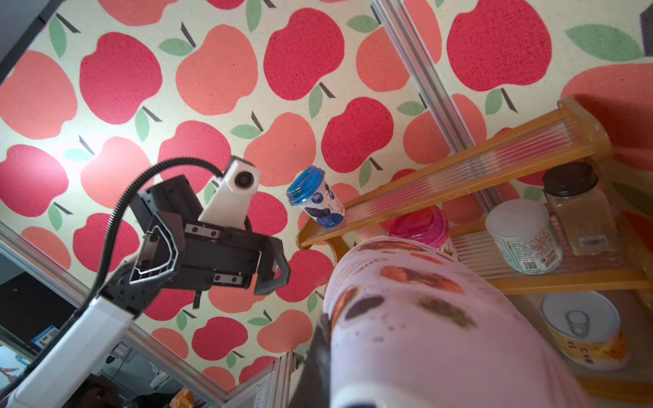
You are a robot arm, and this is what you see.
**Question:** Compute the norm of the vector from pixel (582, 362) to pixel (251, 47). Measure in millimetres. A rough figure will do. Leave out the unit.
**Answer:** 741

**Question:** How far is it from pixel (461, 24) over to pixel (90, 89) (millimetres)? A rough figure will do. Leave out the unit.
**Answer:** 747

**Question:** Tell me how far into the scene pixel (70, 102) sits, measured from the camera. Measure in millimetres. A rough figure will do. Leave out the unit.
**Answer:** 500

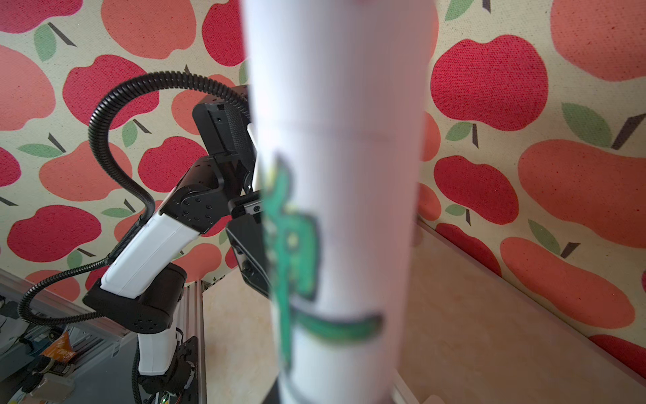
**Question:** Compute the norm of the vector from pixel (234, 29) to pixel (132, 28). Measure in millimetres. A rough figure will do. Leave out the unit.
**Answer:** 227

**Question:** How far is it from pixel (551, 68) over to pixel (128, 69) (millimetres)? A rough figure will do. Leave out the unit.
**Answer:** 820

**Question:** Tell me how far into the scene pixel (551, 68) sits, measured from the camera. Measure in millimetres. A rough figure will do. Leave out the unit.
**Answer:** 295

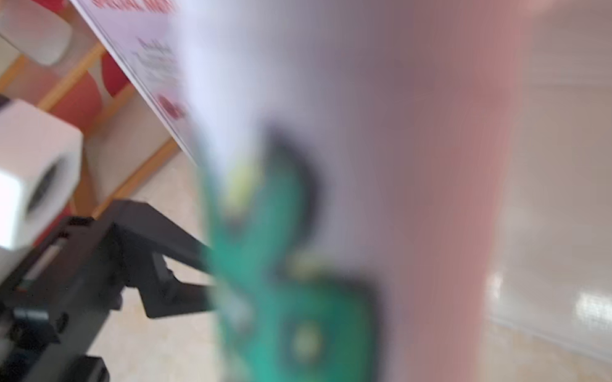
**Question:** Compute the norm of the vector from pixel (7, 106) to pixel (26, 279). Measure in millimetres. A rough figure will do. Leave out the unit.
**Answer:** 69

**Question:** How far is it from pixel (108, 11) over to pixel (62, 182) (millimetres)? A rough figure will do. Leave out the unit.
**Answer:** 244

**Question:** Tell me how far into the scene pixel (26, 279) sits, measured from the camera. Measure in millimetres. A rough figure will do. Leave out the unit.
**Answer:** 170

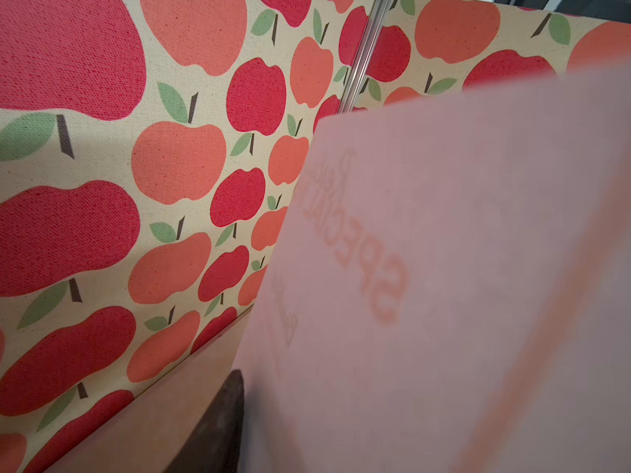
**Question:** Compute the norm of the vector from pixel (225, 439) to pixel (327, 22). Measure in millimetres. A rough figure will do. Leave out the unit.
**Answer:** 745

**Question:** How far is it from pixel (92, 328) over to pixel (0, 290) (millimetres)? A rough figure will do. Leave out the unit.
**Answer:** 149

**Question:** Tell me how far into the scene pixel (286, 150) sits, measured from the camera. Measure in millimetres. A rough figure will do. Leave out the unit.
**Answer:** 691

